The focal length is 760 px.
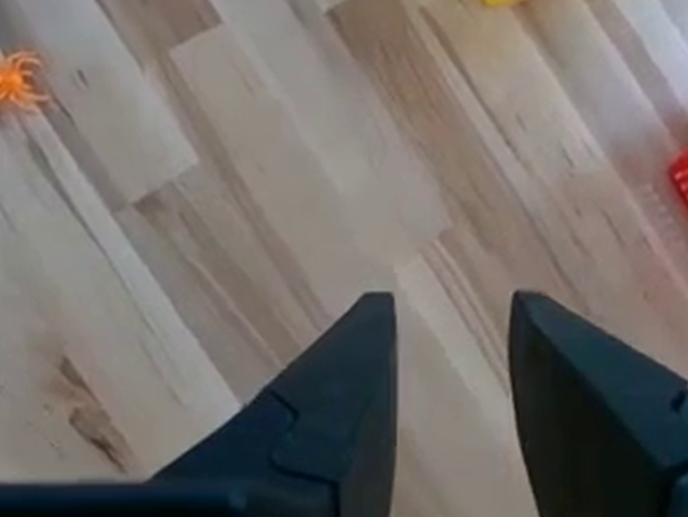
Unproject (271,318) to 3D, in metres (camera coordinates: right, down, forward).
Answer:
(-0.031, 0.025, 0.336)

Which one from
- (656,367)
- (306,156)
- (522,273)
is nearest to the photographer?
(656,367)

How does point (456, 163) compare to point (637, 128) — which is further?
point (637, 128)

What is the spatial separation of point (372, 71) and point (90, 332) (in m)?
0.17

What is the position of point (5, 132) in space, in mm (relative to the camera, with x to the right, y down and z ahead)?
(-137, -51, 314)

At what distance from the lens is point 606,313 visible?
0.38 metres

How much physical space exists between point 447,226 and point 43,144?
7.13 inches

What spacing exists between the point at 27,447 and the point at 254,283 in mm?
107

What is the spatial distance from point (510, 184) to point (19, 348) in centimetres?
23.0

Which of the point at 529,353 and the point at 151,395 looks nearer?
the point at 529,353

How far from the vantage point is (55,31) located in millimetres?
323

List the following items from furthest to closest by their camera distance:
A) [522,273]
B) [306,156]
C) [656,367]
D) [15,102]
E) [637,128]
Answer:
[637,128] → [522,273] → [306,156] → [15,102] → [656,367]

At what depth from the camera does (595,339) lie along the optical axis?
88mm

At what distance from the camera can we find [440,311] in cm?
35.7

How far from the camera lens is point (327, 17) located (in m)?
0.36

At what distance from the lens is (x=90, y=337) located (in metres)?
0.32

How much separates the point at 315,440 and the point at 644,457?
28mm

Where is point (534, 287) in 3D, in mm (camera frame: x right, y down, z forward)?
(94, 14, 371)

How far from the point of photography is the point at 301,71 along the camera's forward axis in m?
0.35

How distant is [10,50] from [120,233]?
89 millimetres

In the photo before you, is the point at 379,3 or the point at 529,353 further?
the point at 379,3

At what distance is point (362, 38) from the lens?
1.181 feet

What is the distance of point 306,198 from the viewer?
0.35m
